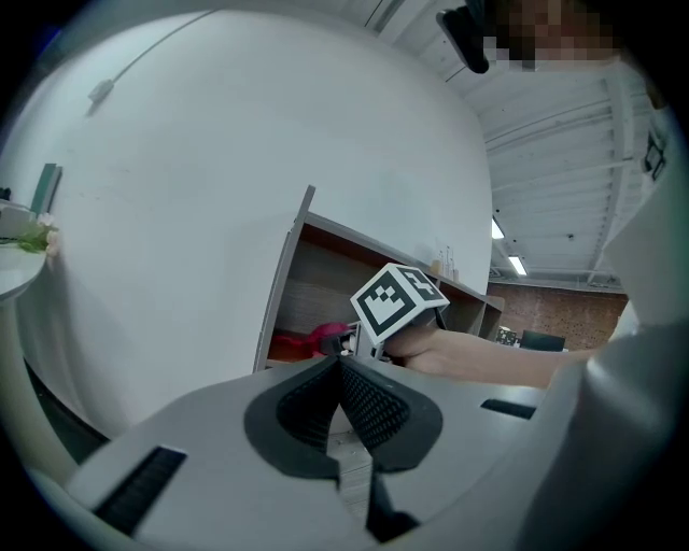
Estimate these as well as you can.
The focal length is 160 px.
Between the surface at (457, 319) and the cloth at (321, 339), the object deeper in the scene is the surface at (457, 319).
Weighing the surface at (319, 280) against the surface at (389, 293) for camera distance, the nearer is the surface at (389, 293).
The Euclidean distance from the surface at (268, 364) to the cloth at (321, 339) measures 9.0 cm.
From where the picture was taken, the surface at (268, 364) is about 21.0 cm away.
